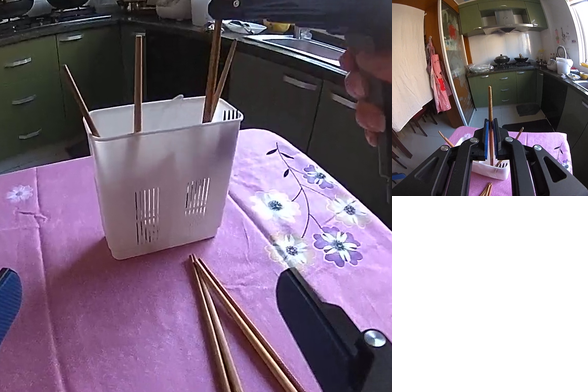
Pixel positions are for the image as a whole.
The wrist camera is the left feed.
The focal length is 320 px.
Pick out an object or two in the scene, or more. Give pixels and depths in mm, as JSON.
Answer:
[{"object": "pink table", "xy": [131, 362], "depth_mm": 251}]

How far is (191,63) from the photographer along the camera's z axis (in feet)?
4.342

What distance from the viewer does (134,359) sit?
25.4cm

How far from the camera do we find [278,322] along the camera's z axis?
0.974 feet

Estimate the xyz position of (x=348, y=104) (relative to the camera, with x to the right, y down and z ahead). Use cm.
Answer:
(46.7, -26.3, 84.2)

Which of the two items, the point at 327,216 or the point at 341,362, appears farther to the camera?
the point at 327,216

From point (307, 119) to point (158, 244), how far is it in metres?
0.823

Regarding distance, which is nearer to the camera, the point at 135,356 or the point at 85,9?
the point at 135,356

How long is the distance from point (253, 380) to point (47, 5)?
226.8 centimetres

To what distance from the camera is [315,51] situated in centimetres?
122.7

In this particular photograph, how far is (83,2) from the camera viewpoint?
1600 millimetres

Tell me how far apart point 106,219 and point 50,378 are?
0.164 m

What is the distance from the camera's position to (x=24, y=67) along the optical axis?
4.580 ft

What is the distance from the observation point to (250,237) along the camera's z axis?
15.37 inches

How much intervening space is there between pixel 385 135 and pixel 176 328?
0.241 metres

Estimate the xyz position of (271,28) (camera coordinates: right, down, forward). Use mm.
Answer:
(375, -761, 1286)

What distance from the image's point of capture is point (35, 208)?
396 mm

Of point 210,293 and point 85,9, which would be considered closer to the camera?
point 210,293
